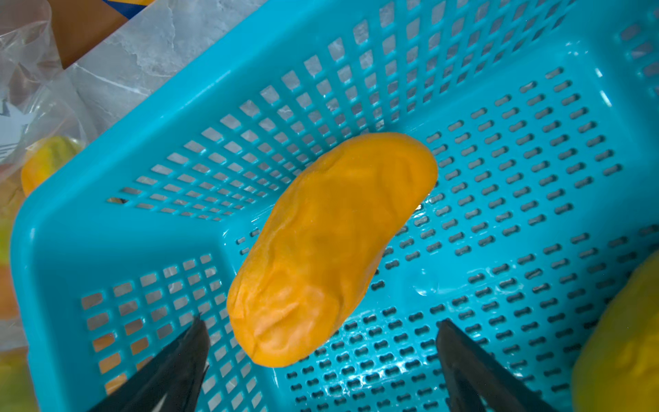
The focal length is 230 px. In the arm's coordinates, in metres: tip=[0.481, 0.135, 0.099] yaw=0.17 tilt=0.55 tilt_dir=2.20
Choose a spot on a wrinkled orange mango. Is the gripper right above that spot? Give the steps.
Wrinkled orange mango: pixel (331, 249)
Spot straight below the gripper: (336, 307)
Offset right in the picture ≈ -0.002 m
Offset up in the picture ≈ 0.029 m
Picture right, in the arm's axes = (cos(yaw), sin(yaw)) = (cos(0.17), sin(0.17)) = (0.986, 0.169)
Picture up, in the arm's axes = (-sin(yaw), cos(yaw)) = (-0.169, 0.986)
Move = offset right × picture right + offset up × picture up = -0.002 × (0.986, 0.169) + 0.029 × (-0.169, 0.986) = (-0.007, 0.028) m
Goal = tip + move = (0.481, 0.135) + (-0.007, 0.028) = (0.474, 0.163) m
Length of the move = √((-0.007)² + 0.028²) = 0.029 m
Lined up (within 0.02 m)? 0.029 ≥ 0.02, so no
